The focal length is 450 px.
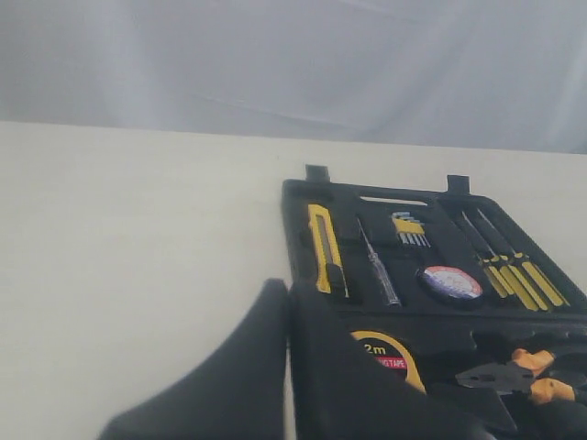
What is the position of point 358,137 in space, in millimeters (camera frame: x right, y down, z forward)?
(160, -149, 1087)

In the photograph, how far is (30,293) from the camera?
13.91 inches

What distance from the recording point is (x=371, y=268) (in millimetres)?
417

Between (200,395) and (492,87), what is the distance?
1184 mm

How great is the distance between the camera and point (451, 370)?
1.078 ft

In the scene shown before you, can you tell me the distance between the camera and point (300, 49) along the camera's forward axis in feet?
3.148

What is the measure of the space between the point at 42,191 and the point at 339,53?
698 mm

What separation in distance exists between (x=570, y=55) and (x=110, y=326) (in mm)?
1176

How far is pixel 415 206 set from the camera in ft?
1.766

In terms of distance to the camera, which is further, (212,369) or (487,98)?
(487,98)

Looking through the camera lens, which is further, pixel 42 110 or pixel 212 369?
pixel 42 110

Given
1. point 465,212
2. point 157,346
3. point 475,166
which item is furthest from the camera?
point 475,166

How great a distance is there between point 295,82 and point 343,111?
136 millimetres

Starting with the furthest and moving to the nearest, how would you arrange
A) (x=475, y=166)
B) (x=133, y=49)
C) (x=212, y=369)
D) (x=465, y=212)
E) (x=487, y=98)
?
(x=487, y=98)
(x=133, y=49)
(x=475, y=166)
(x=465, y=212)
(x=212, y=369)

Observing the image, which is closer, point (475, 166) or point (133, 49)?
point (475, 166)

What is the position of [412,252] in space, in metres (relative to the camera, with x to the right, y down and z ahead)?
(0.121, 0.053, 0.454)

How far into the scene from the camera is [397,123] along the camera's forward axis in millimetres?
1095

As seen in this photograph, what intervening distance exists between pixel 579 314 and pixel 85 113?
34.40 inches

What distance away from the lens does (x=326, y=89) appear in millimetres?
1018

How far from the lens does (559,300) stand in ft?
1.402

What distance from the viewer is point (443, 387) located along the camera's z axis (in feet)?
1.024

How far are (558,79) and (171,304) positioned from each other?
112.6 centimetres

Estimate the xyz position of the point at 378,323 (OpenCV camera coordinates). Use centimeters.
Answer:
(6.8, 9.7, 35.4)
